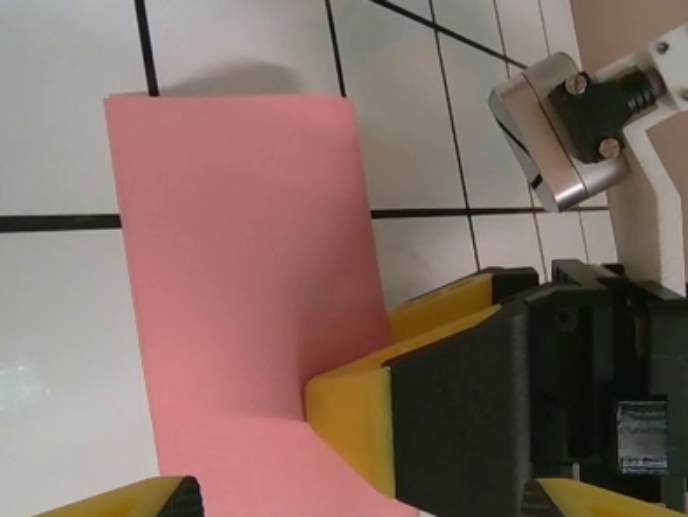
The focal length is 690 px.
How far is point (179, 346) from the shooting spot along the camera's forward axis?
190 mm

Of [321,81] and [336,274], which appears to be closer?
[336,274]

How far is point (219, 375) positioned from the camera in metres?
0.198

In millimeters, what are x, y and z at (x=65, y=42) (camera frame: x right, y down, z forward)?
(-72, -55, 178)

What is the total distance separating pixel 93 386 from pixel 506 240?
282 millimetres

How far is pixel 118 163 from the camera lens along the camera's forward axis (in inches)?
7.30

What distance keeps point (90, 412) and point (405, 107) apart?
0.211 metres

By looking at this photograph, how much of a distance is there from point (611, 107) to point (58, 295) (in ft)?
0.484

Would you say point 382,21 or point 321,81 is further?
point 382,21

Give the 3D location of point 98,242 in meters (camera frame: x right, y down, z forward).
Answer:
(-0.062, -0.004, 0.177)

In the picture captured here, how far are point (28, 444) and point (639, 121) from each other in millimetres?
170

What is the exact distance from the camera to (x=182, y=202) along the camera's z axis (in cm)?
19.9

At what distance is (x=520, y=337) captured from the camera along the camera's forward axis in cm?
16.8

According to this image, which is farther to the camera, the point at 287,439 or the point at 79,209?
the point at 287,439

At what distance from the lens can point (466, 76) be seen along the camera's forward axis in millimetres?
391

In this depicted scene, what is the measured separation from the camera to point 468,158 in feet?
1.230

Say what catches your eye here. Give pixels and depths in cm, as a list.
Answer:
- paper [242,270]: 21.0 cm

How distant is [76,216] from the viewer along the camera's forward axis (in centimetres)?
17.2
